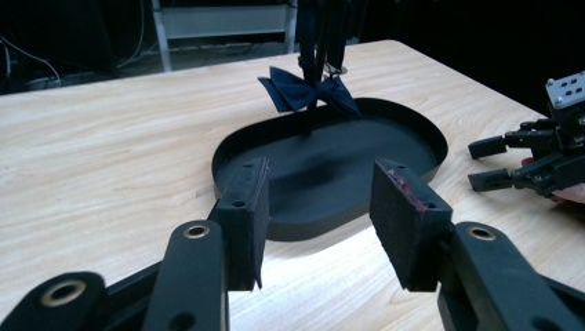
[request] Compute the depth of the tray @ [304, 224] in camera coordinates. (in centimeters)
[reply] approximately 26.2 cm
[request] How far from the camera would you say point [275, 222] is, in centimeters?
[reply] approximately 25.9 cm
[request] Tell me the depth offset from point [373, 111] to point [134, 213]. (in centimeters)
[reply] approximately -15.7 cm
